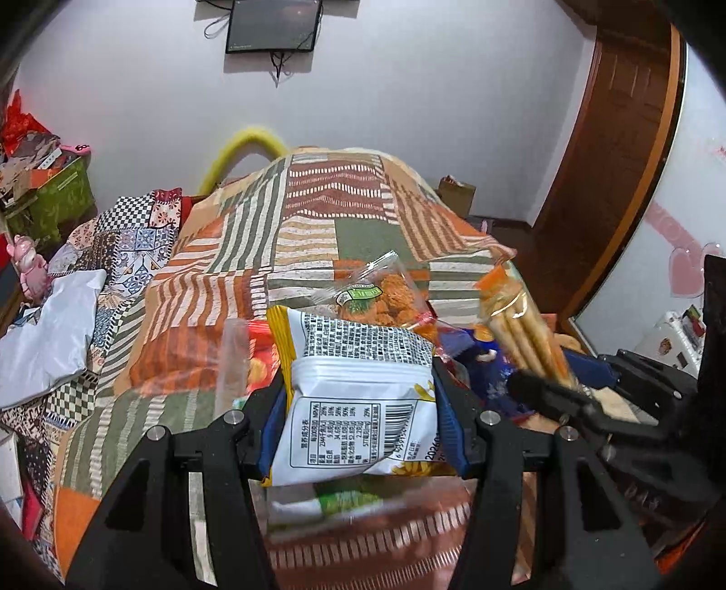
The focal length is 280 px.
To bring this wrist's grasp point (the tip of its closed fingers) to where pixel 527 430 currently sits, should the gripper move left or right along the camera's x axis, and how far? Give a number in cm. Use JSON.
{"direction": "right", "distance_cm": 5.2}

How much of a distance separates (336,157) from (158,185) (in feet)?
3.964

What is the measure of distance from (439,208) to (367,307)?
1.455ft

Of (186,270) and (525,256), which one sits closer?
(186,270)

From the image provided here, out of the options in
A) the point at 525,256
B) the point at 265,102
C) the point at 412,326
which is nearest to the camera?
the point at 412,326

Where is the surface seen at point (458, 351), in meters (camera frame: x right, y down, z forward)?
(0.070, 0.043, 0.196)

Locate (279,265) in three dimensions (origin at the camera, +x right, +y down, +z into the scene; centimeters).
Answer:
(-10.6, -3.4, 33.8)

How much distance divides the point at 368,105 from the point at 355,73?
189 millimetres

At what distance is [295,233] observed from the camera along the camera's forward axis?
15.28 inches

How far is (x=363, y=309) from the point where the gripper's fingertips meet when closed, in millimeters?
78

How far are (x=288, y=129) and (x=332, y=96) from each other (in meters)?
0.268

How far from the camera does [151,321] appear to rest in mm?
298

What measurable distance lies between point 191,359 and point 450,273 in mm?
327

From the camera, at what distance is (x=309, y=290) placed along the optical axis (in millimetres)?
298

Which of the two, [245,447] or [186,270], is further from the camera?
[186,270]

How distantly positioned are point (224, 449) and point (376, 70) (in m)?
1.501

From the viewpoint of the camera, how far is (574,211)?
1.545 m

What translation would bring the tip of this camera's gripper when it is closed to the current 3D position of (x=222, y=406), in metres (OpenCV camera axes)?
(-0.085, 0.034, 0.012)

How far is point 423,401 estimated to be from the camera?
0.292ft

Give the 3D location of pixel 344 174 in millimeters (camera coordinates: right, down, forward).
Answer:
(-37, -223, 492)

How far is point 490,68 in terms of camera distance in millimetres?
1092

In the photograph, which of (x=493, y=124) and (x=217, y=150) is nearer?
(x=217, y=150)

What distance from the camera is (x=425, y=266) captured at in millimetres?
342

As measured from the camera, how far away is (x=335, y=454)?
0.244 ft

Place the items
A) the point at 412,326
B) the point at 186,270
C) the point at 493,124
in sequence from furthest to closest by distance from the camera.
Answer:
the point at 493,124
the point at 186,270
the point at 412,326

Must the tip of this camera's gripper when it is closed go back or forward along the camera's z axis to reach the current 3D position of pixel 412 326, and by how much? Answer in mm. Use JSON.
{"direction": "forward", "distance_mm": 58}

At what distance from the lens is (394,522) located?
0.493ft
